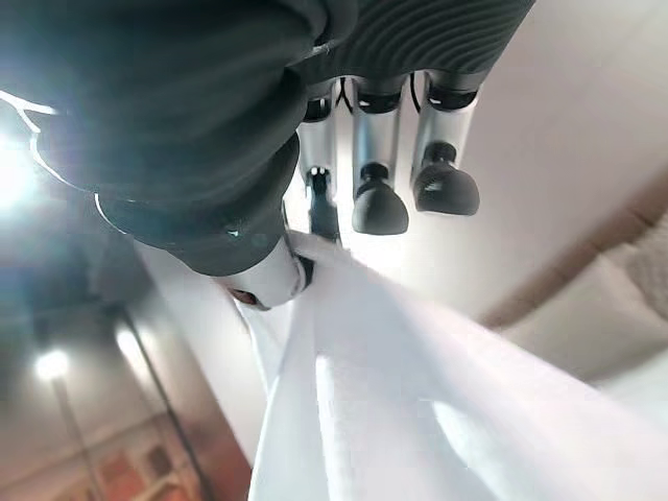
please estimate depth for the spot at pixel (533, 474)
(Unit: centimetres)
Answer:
9.9 cm
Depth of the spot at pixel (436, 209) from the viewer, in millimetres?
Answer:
137 mm
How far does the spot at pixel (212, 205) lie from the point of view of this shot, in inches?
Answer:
3.1 in
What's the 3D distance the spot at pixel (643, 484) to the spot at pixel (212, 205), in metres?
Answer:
0.149 m
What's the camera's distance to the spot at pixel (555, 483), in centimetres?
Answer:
10.0 cm
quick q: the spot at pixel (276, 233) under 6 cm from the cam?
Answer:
No
